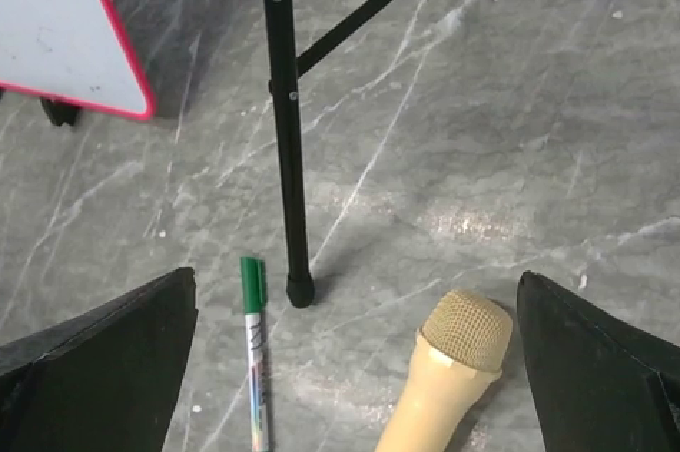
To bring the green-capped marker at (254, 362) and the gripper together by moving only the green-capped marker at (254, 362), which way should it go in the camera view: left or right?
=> Right.
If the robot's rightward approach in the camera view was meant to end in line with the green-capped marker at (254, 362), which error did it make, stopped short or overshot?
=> Overshot.
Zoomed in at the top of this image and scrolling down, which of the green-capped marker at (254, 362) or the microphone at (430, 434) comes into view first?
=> The green-capped marker.
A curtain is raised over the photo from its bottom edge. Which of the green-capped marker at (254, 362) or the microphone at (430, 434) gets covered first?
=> The microphone.
